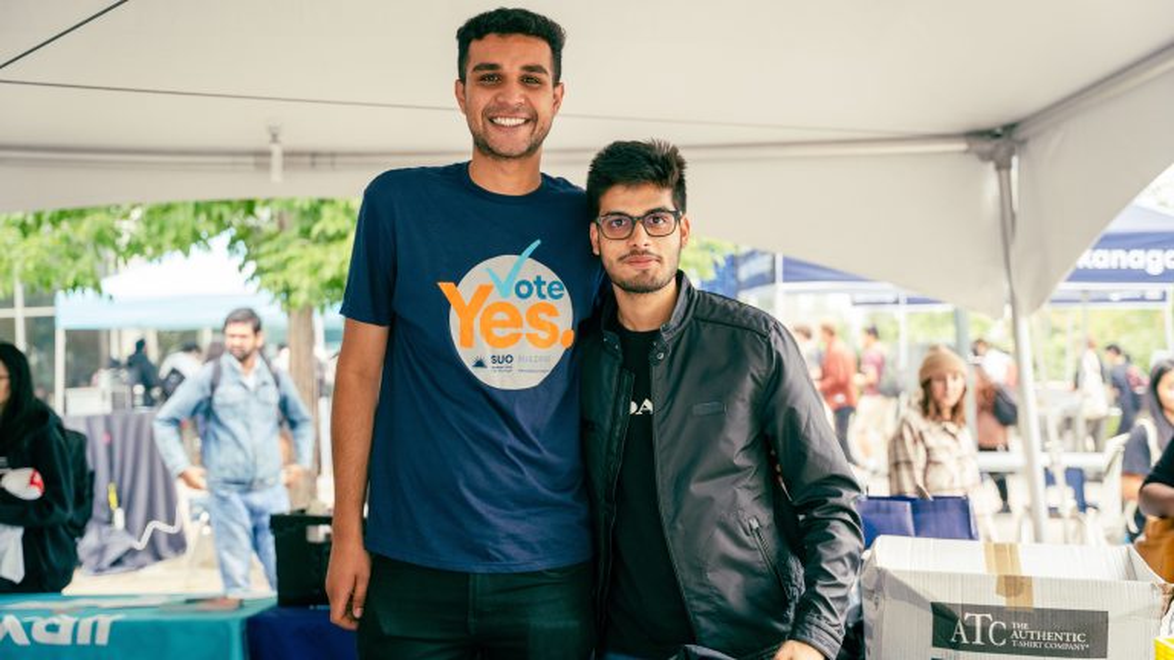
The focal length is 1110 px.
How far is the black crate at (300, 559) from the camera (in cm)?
314.3
